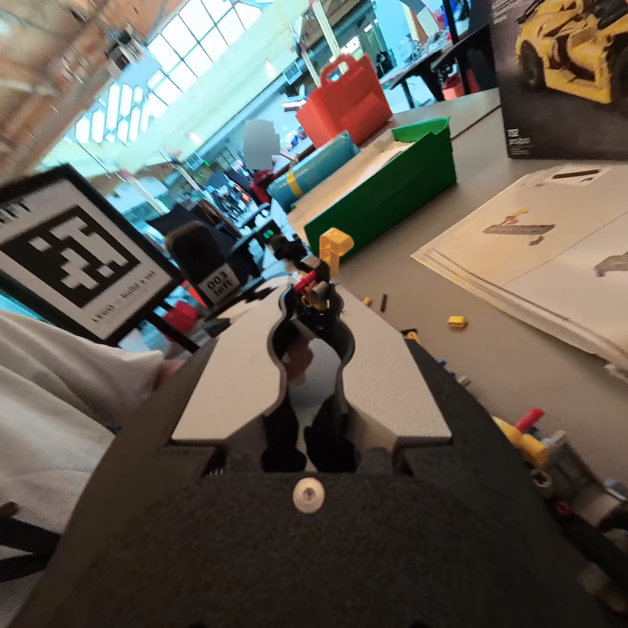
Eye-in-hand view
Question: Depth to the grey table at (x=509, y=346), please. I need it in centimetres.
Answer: The depth is 22.1 centimetres.

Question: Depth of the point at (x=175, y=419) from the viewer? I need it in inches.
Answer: Maybe 2.7 inches.

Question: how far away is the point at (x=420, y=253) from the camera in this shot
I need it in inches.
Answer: Estimated at 15.0 inches.

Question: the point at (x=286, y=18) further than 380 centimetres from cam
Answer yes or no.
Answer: Yes

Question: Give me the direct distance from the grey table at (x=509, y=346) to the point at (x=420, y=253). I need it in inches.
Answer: Around 7.8 inches.

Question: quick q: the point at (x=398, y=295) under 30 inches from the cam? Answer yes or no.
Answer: Yes

